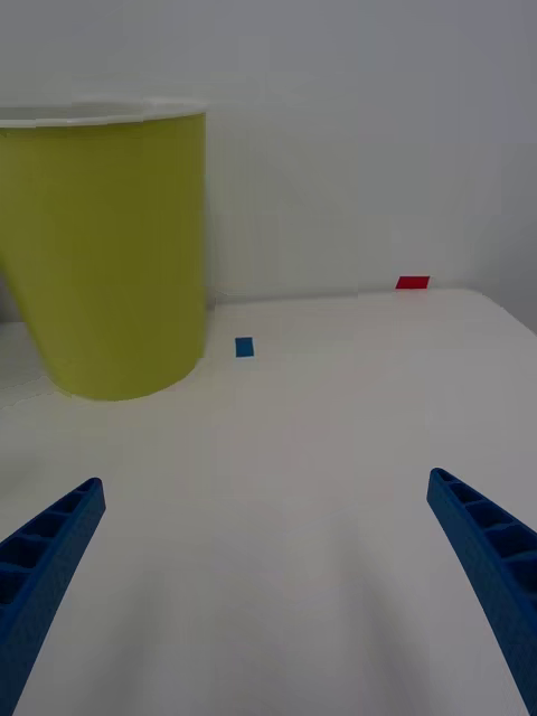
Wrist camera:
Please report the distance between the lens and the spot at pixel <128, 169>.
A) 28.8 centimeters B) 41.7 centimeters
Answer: A)
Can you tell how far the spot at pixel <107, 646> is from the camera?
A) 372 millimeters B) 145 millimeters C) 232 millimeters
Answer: C)
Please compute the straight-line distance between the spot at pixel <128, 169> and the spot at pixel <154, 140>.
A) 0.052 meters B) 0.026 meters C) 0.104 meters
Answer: B)
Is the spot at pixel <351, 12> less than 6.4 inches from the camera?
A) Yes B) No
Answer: B)
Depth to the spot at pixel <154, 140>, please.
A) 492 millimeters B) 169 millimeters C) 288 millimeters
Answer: C)
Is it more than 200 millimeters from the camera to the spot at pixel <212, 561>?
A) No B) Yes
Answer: B)
